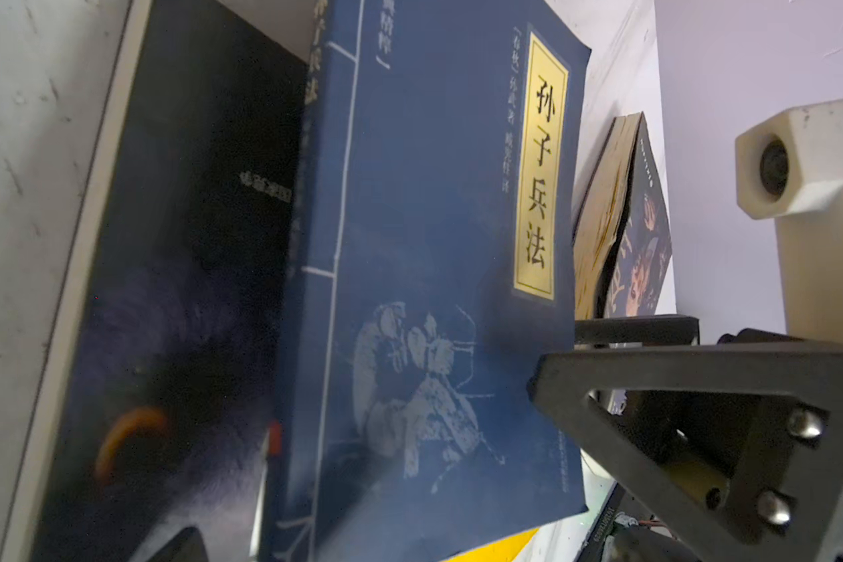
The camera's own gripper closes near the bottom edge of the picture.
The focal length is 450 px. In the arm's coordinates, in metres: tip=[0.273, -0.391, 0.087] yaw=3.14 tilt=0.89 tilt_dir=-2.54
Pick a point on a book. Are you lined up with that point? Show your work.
Book: at (418, 461)
Spot straight below the gripper: (361, 532)
Offset right in the image ≈ 0.021 m
Offset up in the image ≈ 0.010 m
Image right, in the arm's axes = (cos(yaw), sin(yaw)) = (cos(3.14), sin(3.14)) = (-1.000, 0.002)
Image up, in the arm's axes = (-sin(yaw), cos(yaw)) = (-0.002, -1.000)
Move = offset right × image right + offset up × image up = 0.021 × (-1.000, 0.002) + 0.010 × (-0.002, -1.000) = (-0.021, -0.010) m
New position = tip + move = (0.273, -0.391) + (-0.021, -0.010) = (0.252, -0.401) m
Distance to move = √((-0.021)² + (-0.010)²) = 0.023 m
Lined up (within 0.02 m)? 0.023 ≥ 0.02, so no
